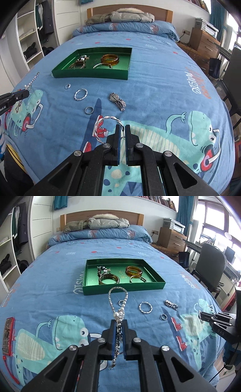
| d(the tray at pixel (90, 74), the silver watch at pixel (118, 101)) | 13.6 cm |
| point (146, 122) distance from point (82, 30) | 151.4 cm |
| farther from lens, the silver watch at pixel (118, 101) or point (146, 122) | The silver watch at pixel (118, 101) |
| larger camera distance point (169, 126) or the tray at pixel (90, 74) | The tray at pixel (90, 74) |
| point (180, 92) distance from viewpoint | 24.6 cm |
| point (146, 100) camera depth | 22.4 cm |
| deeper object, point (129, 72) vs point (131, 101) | Point (129, 72) |
